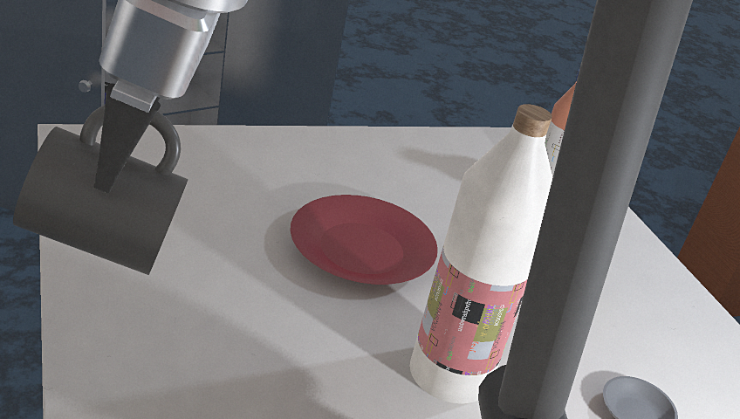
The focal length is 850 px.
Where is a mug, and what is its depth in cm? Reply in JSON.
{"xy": [94, 212], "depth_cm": 53.0}
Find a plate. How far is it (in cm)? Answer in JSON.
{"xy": [364, 239], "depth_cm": 106.6}
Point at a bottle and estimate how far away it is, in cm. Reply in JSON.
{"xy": [484, 262], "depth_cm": 76.9}
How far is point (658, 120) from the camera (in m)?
3.483
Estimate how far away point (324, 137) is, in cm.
127.2
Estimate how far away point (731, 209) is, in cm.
229.9
